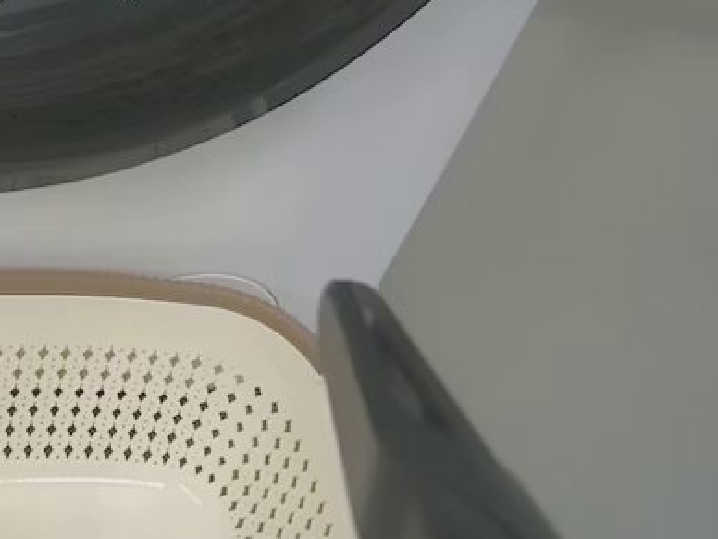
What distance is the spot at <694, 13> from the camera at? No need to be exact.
approx. 149 cm

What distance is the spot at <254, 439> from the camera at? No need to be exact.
approx. 53 cm

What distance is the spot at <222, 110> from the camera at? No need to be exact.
approx. 36 cm

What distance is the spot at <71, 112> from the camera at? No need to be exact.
approx. 34 cm

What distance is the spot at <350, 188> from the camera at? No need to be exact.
approx. 49 cm

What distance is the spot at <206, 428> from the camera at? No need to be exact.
approx. 55 cm

